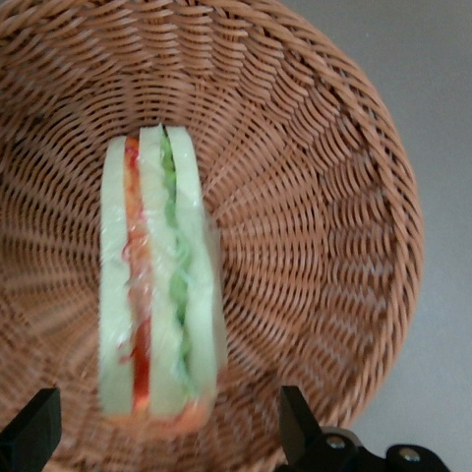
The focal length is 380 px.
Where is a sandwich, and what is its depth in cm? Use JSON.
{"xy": [158, 285], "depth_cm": 18.1}
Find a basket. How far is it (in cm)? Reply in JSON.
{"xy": [328, 197], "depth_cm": 22.9}
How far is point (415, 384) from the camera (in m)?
0.267
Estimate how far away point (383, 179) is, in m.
0.203
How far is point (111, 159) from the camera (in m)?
0.198
